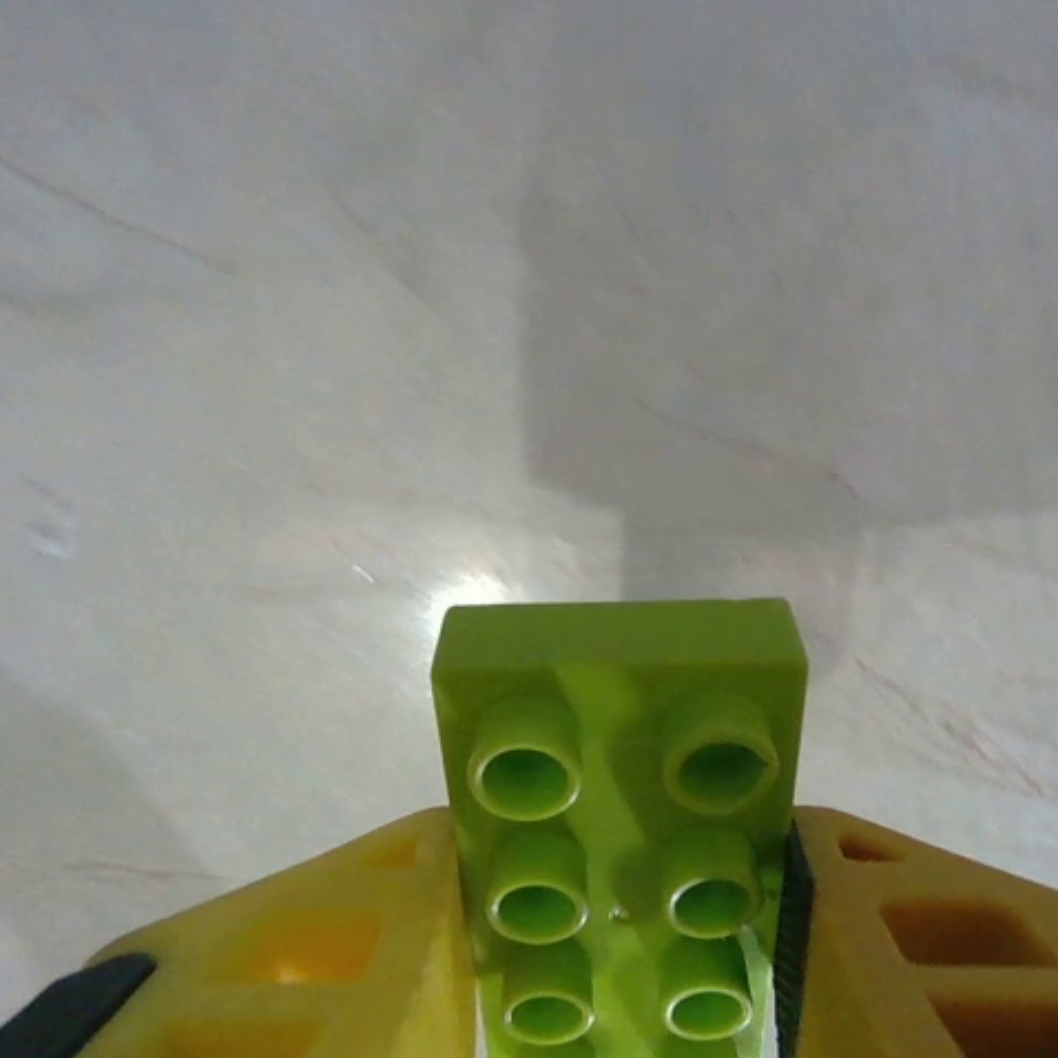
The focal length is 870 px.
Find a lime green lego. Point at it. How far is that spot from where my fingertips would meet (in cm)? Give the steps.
Where the fingertips would meet: at (630, 859), depth ≈ 9.3 cm
Lime green lego: at (618, 738), depth ≈ 7.7 cm
Forward = object depth − fingertip depth = 7.7 − 9.3 = -1.6 cm
Right of the fingertips ≈ -0.1 cm
Down from the fingertips ≈ -1.7 cm
Straight-line distance = √(forward² + right² + down²) = √((-1.6)² + (-0.1)² + (-1.7)²) = 2.3 cm
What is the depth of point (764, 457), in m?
0.122
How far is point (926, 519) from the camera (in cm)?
12.4
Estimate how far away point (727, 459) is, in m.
0.122
